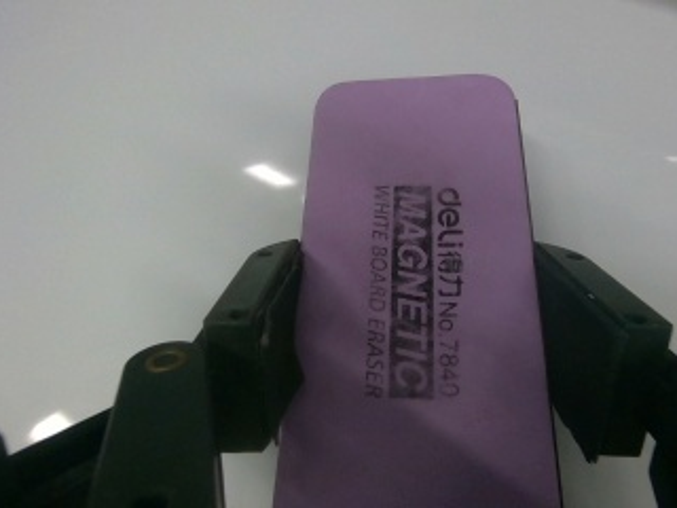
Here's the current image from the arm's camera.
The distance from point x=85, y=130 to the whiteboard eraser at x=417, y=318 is 14.2 cm.
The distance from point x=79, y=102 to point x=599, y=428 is 18.6 cm.
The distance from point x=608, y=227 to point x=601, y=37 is 7.3 cm.
